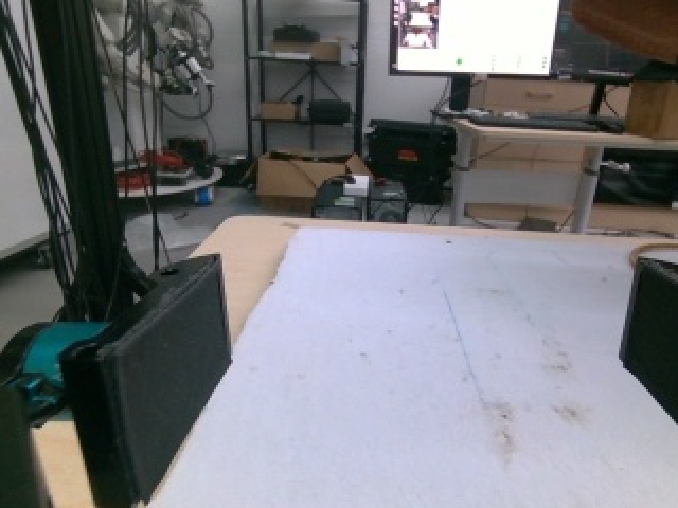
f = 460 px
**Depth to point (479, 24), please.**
Its depth is about 5 feet.

